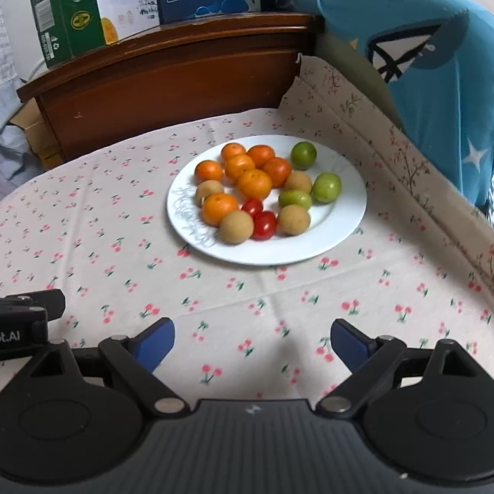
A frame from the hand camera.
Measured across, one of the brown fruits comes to 31 mm.
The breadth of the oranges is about 33 mm.
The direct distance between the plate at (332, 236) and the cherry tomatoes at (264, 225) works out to 60 mm.
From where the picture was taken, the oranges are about 264 mm away.
